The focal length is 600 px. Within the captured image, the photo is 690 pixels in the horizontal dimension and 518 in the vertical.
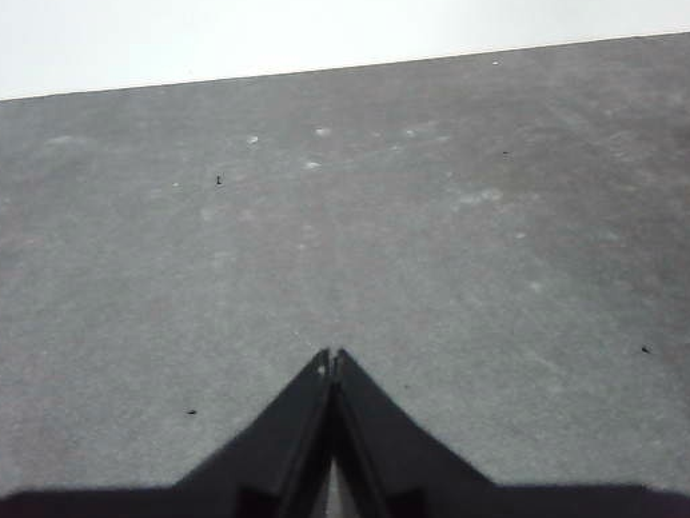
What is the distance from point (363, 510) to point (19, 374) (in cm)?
27.3

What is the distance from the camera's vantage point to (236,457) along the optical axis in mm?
87

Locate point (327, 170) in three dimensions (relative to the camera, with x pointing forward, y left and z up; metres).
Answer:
(0.483, 0.014, 0.071)

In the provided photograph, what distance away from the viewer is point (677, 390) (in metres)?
0.28

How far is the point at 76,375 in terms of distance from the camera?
303mm

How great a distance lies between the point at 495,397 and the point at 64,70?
23.62 inches

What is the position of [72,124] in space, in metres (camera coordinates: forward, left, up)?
(0.594, 0.269, 0.133)

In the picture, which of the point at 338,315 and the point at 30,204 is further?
the point at 30,204

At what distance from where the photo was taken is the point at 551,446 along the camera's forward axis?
25.4cm

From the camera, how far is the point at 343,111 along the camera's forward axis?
1.922 feet

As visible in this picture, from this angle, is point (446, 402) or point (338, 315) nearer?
point (446, 402)

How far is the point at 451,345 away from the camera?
0.31 metres

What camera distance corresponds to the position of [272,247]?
39.3 centimetres

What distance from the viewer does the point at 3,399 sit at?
29.2 centimetres

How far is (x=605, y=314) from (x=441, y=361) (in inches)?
3.70

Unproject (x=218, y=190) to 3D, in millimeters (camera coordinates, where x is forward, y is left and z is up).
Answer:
(465, 98, 53)

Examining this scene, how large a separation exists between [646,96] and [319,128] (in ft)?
1.01

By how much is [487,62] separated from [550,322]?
1.490 ft

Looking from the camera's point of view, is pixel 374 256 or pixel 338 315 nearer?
pixel 338 315

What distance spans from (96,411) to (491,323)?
0.20 meters

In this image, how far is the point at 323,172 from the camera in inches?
18.87

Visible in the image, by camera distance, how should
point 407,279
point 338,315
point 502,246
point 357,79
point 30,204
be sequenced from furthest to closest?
point 357,79
point 30,204
point 502,246
point 407,279
point 338,315

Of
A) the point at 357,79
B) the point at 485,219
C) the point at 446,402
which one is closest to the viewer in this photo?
the point at 446,402
